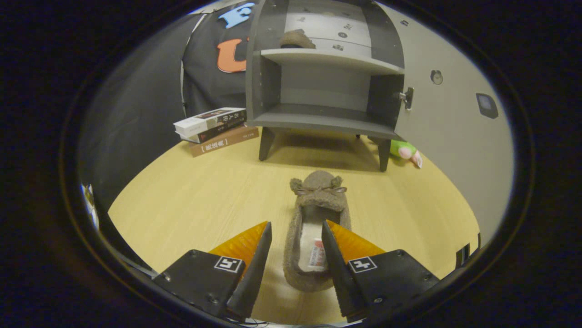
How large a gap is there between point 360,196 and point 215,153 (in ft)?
1.410

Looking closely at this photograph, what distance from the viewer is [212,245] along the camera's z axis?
0.578 feet

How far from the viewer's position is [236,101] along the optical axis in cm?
67.8

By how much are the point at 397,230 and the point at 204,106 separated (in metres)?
1.043

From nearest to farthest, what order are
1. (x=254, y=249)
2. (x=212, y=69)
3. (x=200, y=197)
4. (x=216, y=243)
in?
(x=254, y=249) < (x=216, y=243) < (x=200, y=197) < (x=212, y=69)

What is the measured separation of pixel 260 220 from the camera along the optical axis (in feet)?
0.761

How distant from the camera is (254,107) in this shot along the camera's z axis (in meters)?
0.291

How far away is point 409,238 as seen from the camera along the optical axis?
0.181m

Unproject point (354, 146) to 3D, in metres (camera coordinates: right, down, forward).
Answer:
(0.210, -0.097, 0.490)

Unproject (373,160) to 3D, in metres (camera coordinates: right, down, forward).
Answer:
(0.238, -0.033, 0.409)

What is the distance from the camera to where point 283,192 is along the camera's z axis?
0.293 metres

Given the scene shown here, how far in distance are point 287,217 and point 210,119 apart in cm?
40.2

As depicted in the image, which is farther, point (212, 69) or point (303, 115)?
point (212, 69)

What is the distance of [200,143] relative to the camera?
0.402 m

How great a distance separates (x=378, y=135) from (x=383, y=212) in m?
0.191

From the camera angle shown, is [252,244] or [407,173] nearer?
[252,244]

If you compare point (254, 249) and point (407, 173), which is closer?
point (254, 249)

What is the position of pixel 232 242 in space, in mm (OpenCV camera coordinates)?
(-51, 66, 99)

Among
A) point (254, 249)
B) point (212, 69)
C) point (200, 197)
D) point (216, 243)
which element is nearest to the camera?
point (254, 249)

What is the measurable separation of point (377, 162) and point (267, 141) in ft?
1.071

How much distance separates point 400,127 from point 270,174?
330mm

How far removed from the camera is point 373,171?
361 millimetres

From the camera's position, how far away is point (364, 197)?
10.97 inches
